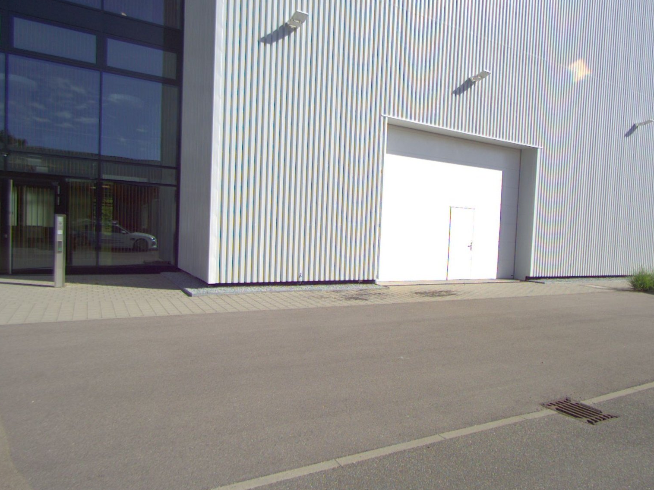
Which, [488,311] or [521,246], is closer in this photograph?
[488,311]

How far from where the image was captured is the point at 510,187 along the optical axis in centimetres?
1510

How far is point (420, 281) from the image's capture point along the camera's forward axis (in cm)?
1242

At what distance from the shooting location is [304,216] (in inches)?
410

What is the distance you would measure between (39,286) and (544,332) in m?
9.64

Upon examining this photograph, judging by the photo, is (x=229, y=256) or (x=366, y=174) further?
(x=366, y=174)

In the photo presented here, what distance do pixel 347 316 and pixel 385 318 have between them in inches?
28.0

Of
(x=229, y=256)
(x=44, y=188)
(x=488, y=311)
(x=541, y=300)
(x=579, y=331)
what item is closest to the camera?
(x=579, y=331)

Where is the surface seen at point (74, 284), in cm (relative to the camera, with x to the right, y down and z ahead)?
(-549, 82, 910)

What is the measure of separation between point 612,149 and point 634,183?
2.14 meters

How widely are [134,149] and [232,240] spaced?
4.81 m

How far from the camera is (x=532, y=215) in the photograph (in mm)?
14753

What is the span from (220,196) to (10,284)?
4717 mm

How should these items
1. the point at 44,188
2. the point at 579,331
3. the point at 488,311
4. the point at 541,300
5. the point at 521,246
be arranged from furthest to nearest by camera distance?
the point at 521,246 > the point at 44,188 > the point at 541,300 > the point at 488,311 > the point at 579,331

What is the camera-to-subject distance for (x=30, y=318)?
6.06m

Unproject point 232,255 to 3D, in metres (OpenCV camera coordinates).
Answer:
(-2.15, 0.23, 9.55)

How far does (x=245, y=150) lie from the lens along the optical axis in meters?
9.56

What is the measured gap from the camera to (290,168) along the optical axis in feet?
33.2

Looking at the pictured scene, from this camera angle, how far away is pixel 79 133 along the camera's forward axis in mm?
11278

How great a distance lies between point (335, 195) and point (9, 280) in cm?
769

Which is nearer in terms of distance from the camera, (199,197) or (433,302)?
(433,302)

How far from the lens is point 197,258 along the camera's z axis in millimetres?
10075

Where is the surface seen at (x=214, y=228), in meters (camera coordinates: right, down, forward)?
(-2.49, -0.35, 9.30)
